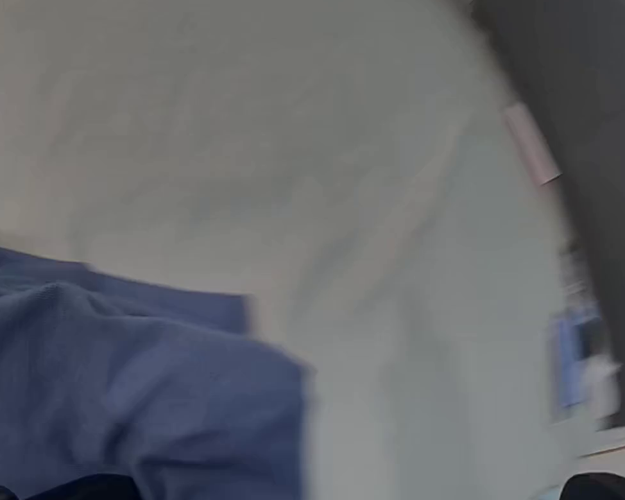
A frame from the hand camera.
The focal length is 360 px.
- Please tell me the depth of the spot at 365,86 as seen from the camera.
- Roughly 34.8 centimetres.
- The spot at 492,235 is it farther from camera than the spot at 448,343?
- Yes.
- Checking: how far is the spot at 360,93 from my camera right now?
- Roughly 33.7 centimetres.
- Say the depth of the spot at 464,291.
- Roughly 34.8 centimetres.
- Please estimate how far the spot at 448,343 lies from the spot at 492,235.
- Roughly 21.9 centimetres.
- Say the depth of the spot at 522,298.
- Roughly 46.3 centimetres.
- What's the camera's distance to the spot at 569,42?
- Roughly 79.5 centimetres.
